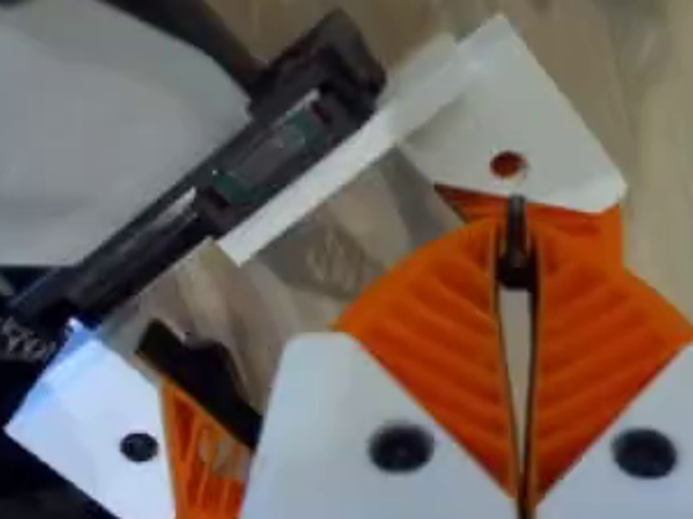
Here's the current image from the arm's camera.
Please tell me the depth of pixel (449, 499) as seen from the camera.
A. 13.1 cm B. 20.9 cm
A
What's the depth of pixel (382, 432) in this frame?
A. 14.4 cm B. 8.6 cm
A
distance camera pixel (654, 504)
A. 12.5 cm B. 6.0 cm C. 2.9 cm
A
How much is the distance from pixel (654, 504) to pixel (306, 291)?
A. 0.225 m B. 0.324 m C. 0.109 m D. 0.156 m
B
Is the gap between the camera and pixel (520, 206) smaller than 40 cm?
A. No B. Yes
B
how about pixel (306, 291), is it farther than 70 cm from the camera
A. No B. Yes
A
